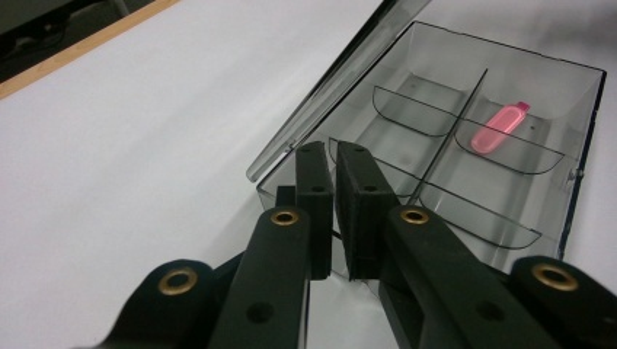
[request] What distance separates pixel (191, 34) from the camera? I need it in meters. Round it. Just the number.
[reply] 0.33
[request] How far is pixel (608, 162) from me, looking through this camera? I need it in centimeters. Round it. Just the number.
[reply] 20
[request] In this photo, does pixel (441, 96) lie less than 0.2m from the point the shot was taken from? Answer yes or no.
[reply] No.
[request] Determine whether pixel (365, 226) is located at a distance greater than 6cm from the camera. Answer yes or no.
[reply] Yes.
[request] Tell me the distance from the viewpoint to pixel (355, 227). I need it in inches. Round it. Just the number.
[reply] 3
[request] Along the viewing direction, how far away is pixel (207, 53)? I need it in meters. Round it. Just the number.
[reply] 0.30
